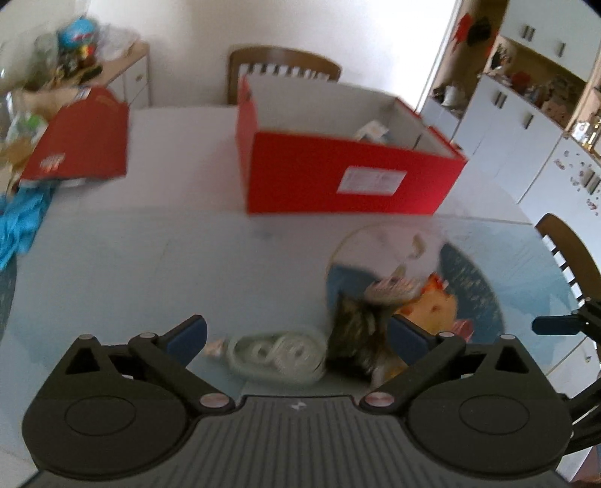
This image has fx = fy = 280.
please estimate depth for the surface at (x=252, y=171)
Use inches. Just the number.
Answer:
10.6
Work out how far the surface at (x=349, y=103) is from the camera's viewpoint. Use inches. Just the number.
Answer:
17.0
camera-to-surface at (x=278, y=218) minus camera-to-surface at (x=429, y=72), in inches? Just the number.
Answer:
-29.7
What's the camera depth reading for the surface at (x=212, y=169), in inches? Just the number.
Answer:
14.3
